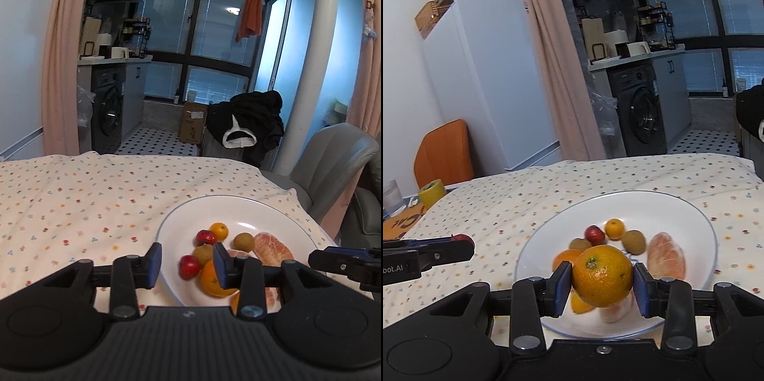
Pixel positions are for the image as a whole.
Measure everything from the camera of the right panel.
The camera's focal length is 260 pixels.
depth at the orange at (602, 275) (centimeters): 12.4
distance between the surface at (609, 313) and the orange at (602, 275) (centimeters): 10.6
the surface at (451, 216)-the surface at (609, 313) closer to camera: surface at (609, 313)
